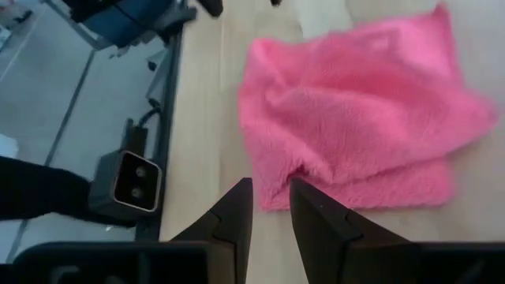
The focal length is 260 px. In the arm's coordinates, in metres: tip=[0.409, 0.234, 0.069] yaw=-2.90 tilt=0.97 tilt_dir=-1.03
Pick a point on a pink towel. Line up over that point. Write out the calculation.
Pink towel: at (360, 109)
Going straight down, the gripper lands at: (313, 227)
Offset right in the image ≈ 0.044 m
Offset up in the image ≈ 0.063 m
Image right, in the arm's axes = (cos(yaw), sin(yaw)) = (cos(-2.90), sin(-2.90)) = (-0.971, -0.239)
Image up, in the arm's axes = (-sin(yaw), cos(yaw)) = (0.239, -0.971)
Move = offset right × image right + offset up × image up = 0.044 × (-0.971, -0.239) + 0.063 × (0.239, -0.971) = (-0.028, -0.072) m
New position = tip + move = (0.409, 0.234) + (-0.028, -0.072) = (0.381, 0.162) m
Distance to move = √((-0.028)² + (-0.072)²) = 0.077 m
Already lined up (within 0.02 m)? 0.077 ≥ 0.02, so no
